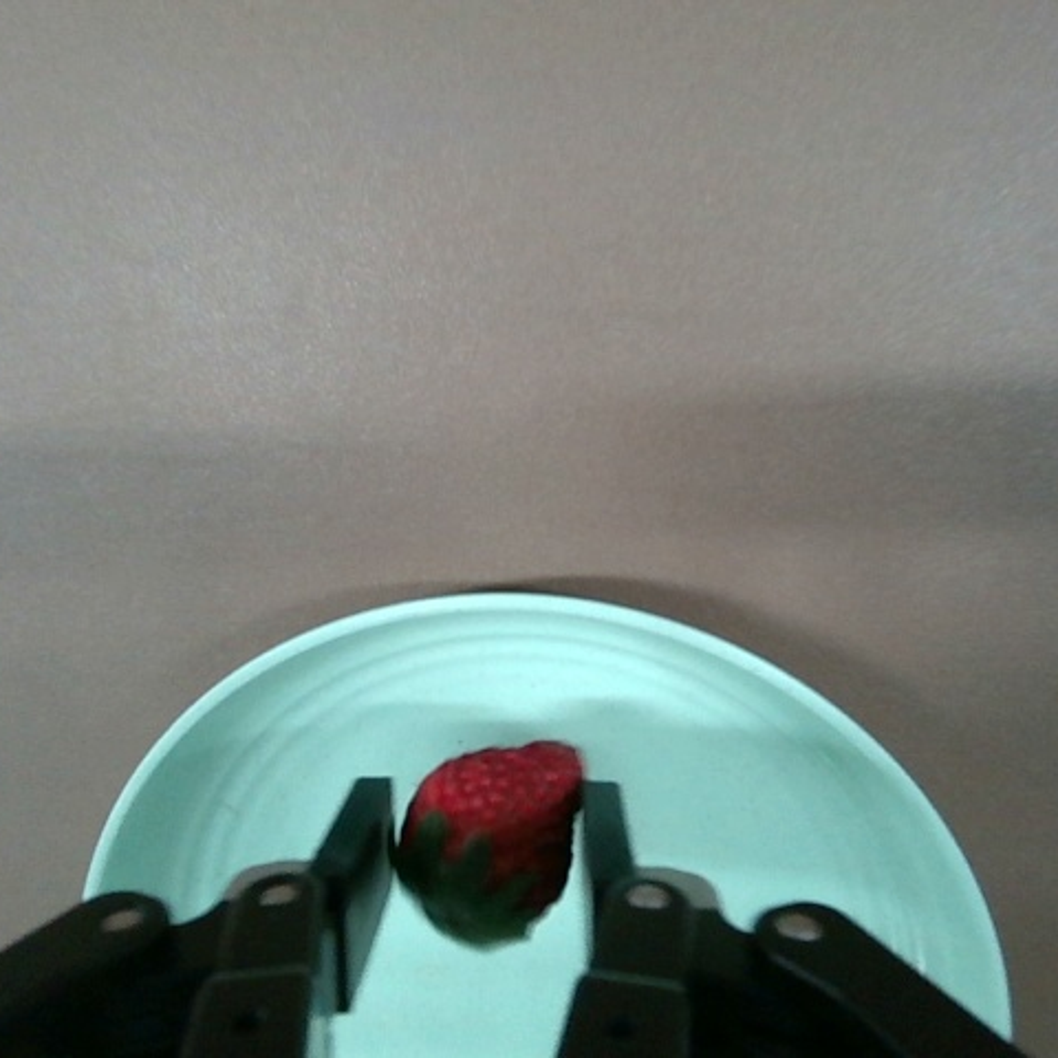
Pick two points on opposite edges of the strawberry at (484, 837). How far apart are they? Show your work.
Physical size: about 3.2 cm
Edges: (467, 943), (500, 747)
Size in pixels = sqrt((500 - 467)^2 + (943 - 747)^2) = 199 px
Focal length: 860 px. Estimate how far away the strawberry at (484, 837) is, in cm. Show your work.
Distance from the camera = focal length * physical size / size in pixels = 860 * 3.2 / 199 = 13.8 cm
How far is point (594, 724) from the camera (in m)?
0.188
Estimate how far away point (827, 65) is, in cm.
16.3
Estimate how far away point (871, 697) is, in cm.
18.5
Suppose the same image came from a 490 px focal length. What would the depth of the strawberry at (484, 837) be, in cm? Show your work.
Distance from the camera = focal length * physical size / size in pixels = 490 * 3.2 / 199 = 7.9 cm
